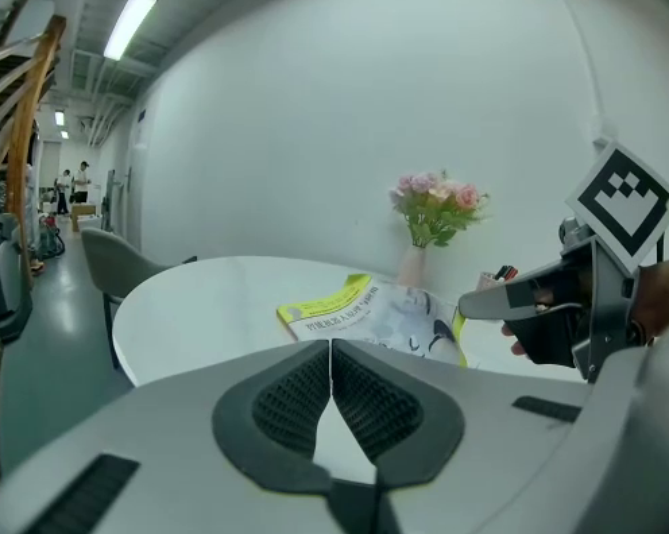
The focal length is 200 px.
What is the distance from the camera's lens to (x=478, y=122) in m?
0.442

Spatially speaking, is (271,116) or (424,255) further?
(271,116)

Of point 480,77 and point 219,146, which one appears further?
point 219,146

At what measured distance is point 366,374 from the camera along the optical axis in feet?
0.269

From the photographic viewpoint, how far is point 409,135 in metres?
0.538

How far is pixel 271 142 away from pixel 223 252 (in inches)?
25.14

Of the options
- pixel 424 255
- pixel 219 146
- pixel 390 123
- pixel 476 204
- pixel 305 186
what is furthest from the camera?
pixel 219 146

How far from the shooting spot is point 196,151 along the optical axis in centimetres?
104.5

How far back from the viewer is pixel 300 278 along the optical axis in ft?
1.689

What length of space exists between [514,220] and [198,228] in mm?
1524

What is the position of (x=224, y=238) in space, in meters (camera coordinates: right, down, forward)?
(-0.592, -0.147, 1.009)

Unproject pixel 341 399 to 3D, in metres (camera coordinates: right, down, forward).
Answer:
(0.004, 0.070, 0.100)

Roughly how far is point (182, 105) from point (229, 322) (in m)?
1.898

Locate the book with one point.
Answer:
[379, 316]

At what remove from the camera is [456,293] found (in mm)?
573

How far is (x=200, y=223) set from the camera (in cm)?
111.0

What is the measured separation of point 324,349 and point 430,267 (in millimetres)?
580

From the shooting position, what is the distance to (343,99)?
597 mm
